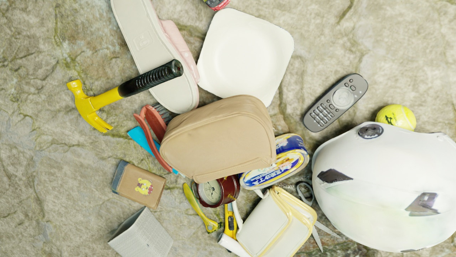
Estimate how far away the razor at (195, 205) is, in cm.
74.5
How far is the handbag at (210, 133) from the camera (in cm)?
59.5
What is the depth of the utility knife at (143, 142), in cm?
72.9
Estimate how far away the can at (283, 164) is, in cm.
64.8
